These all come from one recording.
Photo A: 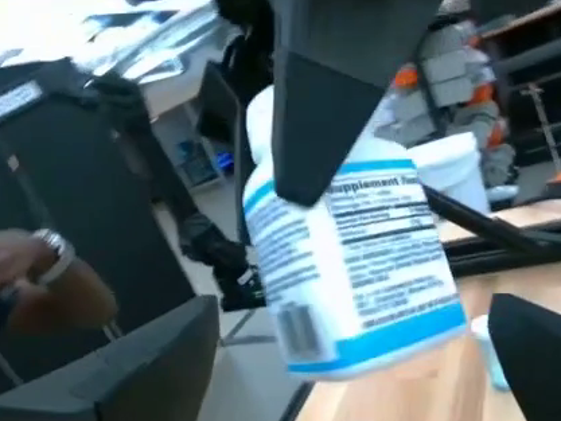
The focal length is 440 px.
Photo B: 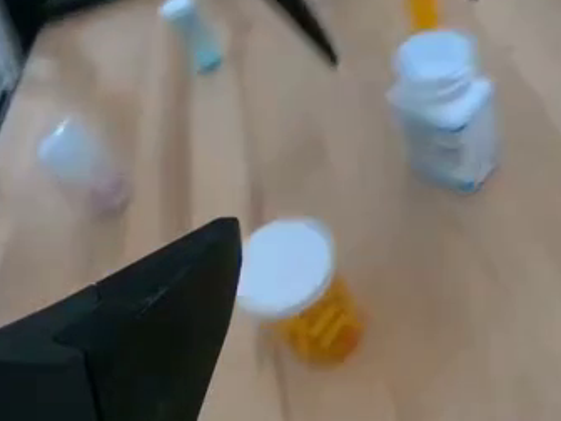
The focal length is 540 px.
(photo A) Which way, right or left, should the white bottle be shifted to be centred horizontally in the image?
Left

